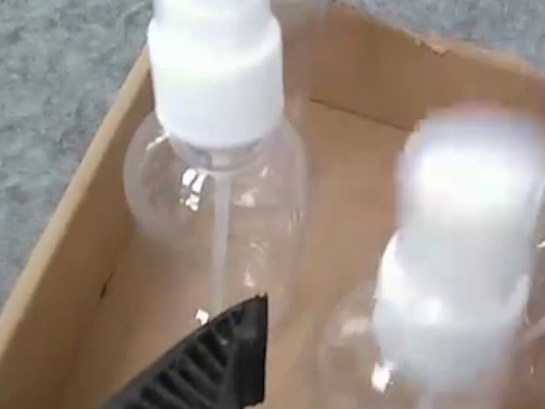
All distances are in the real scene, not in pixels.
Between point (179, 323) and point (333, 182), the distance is 9.6 centimetres.
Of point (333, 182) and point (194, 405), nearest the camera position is point (194, 405).
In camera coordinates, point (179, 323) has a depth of 26.5 centimetres.
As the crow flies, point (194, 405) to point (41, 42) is 27.5 centimetres.
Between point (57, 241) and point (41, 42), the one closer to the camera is point (57, 241).
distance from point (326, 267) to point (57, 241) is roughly 11.8 centimetres
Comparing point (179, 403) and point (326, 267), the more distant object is point (326, 267).
